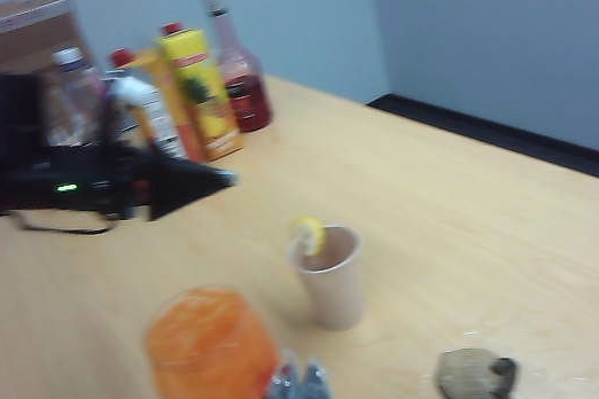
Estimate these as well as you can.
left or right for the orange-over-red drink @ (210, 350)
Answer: Left
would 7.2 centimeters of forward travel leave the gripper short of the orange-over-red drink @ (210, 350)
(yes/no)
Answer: Yes
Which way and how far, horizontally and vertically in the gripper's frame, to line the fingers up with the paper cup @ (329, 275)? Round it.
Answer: Left: 2 centimeters, down: 27 centimeters
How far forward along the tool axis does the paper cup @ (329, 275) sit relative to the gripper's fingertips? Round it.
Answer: 32 centimeters
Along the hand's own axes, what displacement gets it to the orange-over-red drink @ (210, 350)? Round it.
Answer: Left: 8 centimeters, down: 17 centimeters, forward: 14 centimeters
